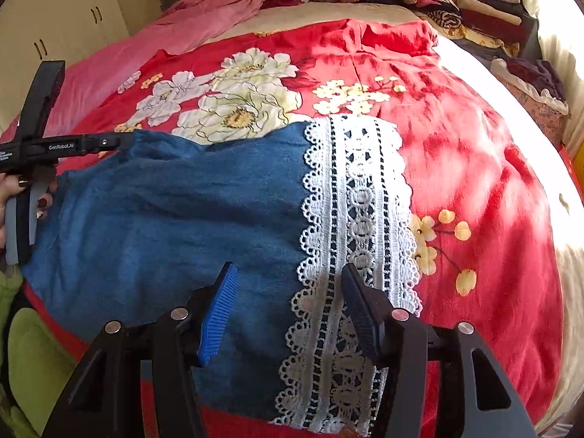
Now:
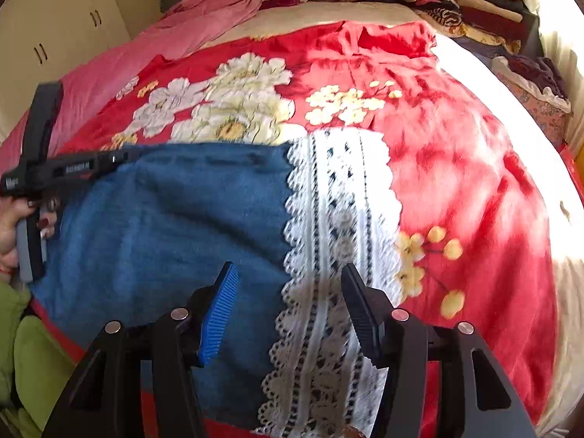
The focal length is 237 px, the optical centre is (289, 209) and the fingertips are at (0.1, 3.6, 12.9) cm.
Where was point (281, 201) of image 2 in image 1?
[299, 178]
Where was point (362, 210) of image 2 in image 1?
[380, 191]
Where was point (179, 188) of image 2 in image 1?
[187, 172]
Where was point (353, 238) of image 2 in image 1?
[371, 217]
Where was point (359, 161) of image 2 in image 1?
[376, 145]
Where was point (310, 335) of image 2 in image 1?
[328, 317]
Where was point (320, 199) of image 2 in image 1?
[339, 178]
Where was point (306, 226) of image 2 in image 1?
[324, 204]
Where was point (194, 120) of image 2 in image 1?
[200, 110]
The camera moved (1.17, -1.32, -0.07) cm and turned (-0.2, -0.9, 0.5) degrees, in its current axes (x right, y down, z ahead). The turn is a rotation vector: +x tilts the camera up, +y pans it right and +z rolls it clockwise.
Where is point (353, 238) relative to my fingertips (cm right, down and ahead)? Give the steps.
Same point in image 1: (371, 217)
Lens distortion: small
Without the rotation = (371, 217) rotated by (0.2, 0.9, -0.5) degrees = (375, 215)
Parallax in y = 215 - 238 = -23 px
Pixels from centre = 215 - 209 = 6 px
Depth = (focal length × move down - pixels from centre × move ahead) / parallax = (237 × (-1.32) - 6 × (-0.07)) / (-23) = (-312.84 - (-0.42)) / (-23) = -312.42 / (-23) = 13.6 cm
Right of the camera = (x - centre x) × depth / focal length = (353 - 289) × 13.6 / 237 = 3.7 cm
Down from the camera = (y - centre y) × depth / focal length = (238 - 209) × 13.6 / 237 = 1.7 cm
From the fingertips = (right, down, depth) - fingertips = (3.7, 1.7, 13.6) - (0.1, 3.6, 12.9) = (3.6, -1.9, 0.7) cm
Is that point where the fingertips would close? maybe
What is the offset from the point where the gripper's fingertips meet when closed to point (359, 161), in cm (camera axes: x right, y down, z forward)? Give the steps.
Same point in image 1: (376, 145)
Lens distortion: too large to triangulate
Depth by eye ≈ 15.6 cm
Right of the camera ≈ 4.9 cm
Down from the camera ≈ -3.3 cm
From the fingertips = (right, down, depth) - fingertips = (4.9, -3.3, 15.6) - (0.1, 3.6, 12.9) = (4.8, -6.9, 2.7) cm
Is that point where the fingertips would close? no
